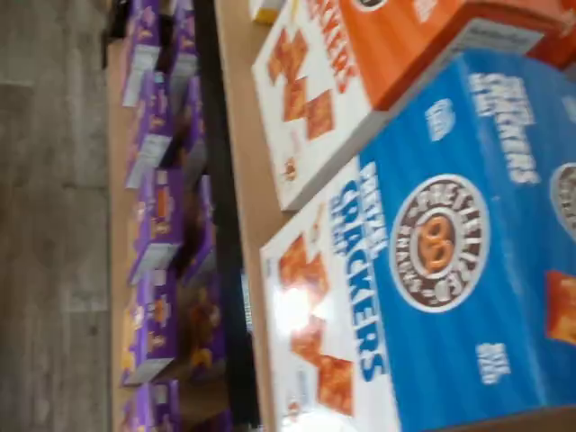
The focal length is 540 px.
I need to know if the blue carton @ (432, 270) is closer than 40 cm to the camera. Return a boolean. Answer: True
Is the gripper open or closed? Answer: No gripper can be made out in this photo, so there's no telling whether it is open or closed.
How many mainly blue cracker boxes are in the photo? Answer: Just one
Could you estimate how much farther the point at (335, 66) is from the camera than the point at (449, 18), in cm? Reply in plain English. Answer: My estimate is 9 cm.
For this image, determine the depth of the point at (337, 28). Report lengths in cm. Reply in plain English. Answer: About 34 cm from the camera.
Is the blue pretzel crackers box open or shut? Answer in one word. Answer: Shut
